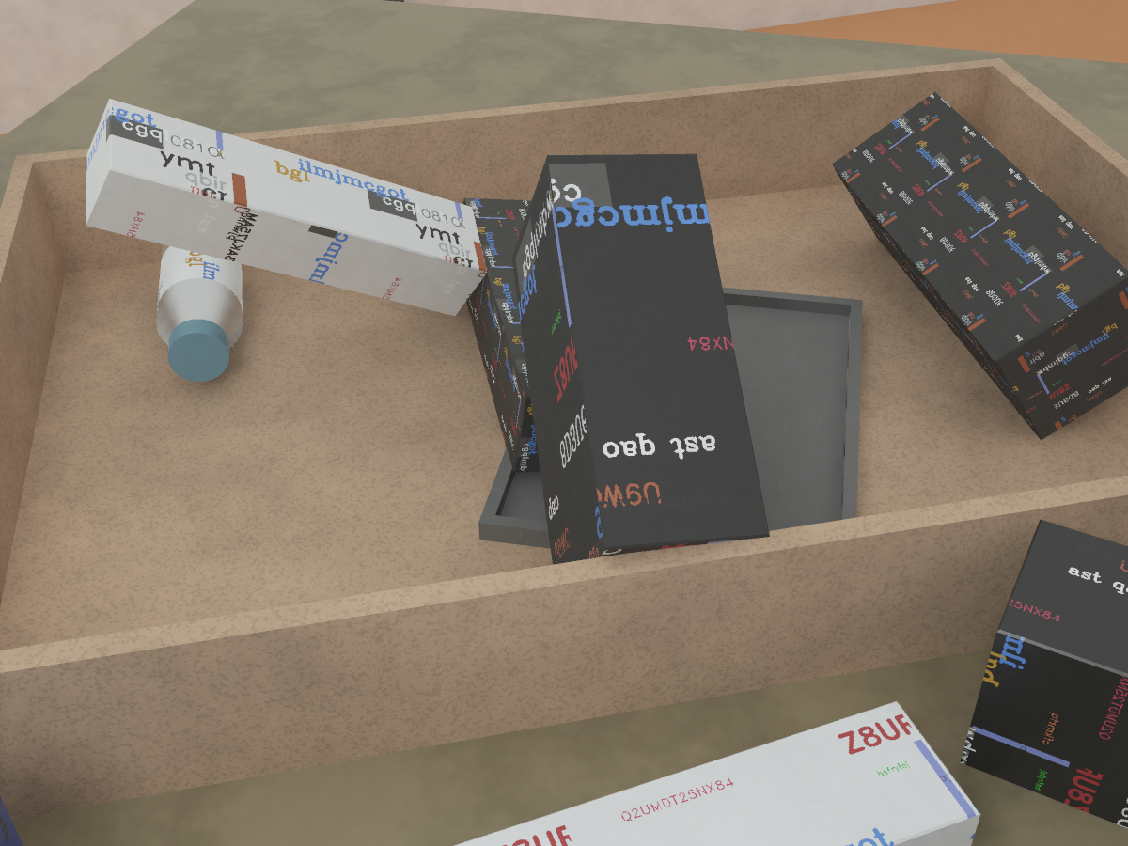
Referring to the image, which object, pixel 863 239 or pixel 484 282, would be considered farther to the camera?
pixel 863 239

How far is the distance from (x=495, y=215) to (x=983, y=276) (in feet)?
0.851

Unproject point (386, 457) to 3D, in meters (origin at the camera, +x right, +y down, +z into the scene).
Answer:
(-0.086, 0.017, 0.619)

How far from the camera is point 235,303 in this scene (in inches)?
26.55

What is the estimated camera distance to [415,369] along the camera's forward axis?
2.221 feet

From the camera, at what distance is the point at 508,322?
0.617 m

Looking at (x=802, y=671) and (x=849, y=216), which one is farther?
(x=849, y=216)

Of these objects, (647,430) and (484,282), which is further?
(484,282)

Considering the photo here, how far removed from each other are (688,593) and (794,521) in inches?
4.96

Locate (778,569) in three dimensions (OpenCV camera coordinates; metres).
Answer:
(0.078, 0.053, 0.467)

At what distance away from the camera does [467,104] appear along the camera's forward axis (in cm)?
95.0

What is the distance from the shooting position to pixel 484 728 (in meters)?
0.487

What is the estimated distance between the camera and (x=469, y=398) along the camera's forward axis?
657 mm

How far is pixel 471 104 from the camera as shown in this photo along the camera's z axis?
0.950 m

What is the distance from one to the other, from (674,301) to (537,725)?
171 mm

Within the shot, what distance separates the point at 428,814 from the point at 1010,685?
21.1 centimetres

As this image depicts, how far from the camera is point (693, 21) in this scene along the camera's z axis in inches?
123.35
